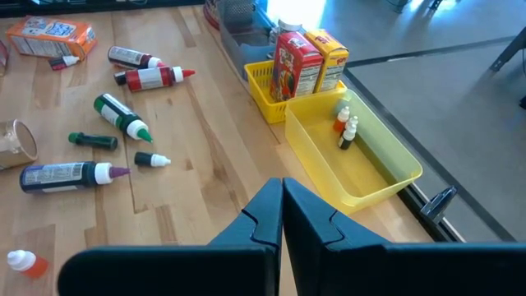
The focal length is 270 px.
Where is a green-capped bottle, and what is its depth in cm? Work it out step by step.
Pixel: (110, 108)
Endpoints: (118, 127), (131, 110)
Size in pixels = sqrt((131 - 118)**2 + (127 - 110)**2) = 21 px
Real size ~ 3.1 cm
Depth = focal length * real size / size in pixels = 270 * 3.1 / 21 = 39.9 cm
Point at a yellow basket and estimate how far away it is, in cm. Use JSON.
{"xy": [258, 70], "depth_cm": 48.1}
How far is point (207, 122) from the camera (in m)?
0.451
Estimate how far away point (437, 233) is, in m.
0.350
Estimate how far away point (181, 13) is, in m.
0.685
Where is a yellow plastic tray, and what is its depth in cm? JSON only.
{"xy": [358, 175], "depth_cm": 41.1}
